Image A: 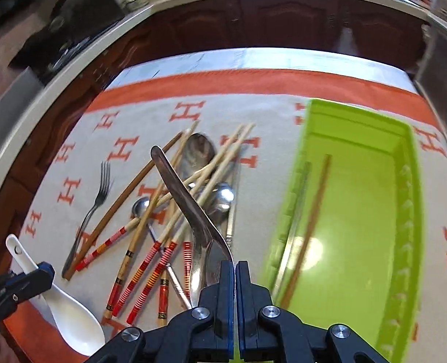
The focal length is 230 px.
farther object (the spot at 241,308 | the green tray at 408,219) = green tray at 408,219
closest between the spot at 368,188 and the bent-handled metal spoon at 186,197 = bent-handled metal spoon at 186,197
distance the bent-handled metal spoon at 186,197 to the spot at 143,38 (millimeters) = 872
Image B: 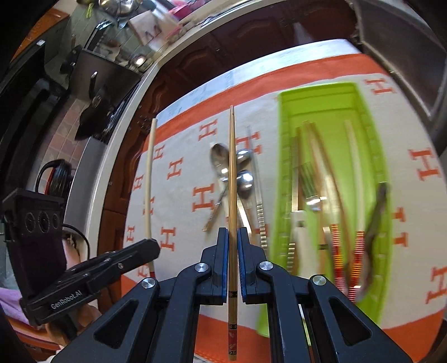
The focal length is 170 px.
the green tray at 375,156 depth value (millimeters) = 137
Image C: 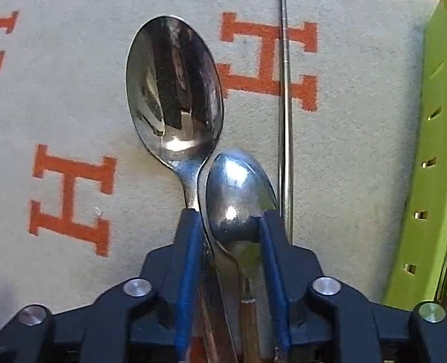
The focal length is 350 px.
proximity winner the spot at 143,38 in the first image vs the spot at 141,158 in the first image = spot at 141,158 in the first image
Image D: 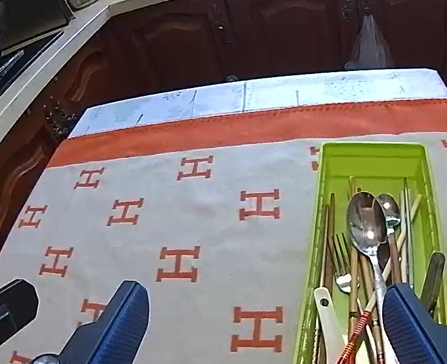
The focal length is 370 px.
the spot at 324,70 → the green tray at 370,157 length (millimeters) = 768
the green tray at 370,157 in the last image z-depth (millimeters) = 390
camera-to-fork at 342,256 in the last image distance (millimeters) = 340
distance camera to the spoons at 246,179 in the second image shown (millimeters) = 247
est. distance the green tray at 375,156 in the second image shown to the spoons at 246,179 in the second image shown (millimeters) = 177
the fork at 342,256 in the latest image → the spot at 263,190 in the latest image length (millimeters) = 132
